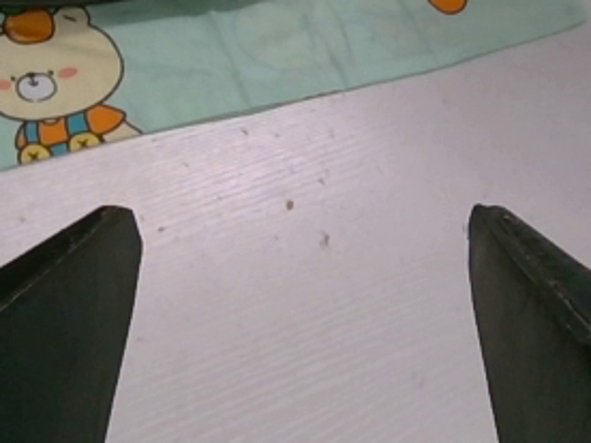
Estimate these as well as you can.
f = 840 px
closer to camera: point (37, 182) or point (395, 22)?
Point (37, 182).
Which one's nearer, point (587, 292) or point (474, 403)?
Point (587, 292).
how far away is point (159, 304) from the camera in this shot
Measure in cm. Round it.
About 41 centimeters.
